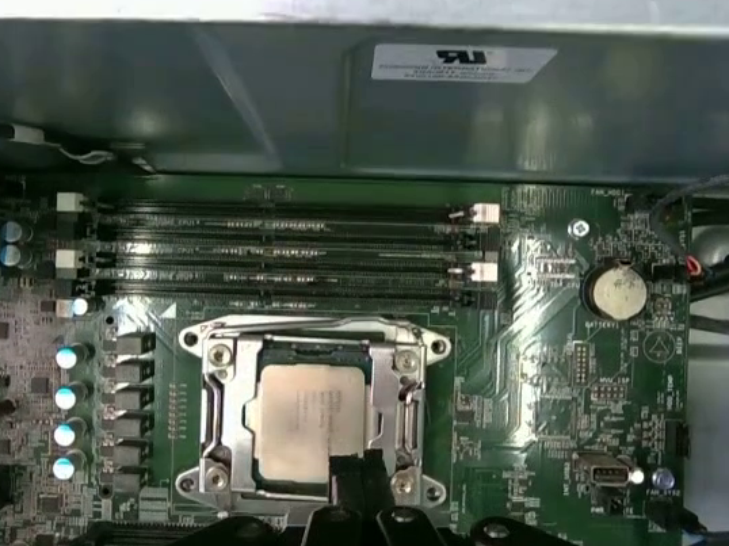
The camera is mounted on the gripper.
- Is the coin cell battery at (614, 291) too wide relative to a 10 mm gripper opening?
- yes
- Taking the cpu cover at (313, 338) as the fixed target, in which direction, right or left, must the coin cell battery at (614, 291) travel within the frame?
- left
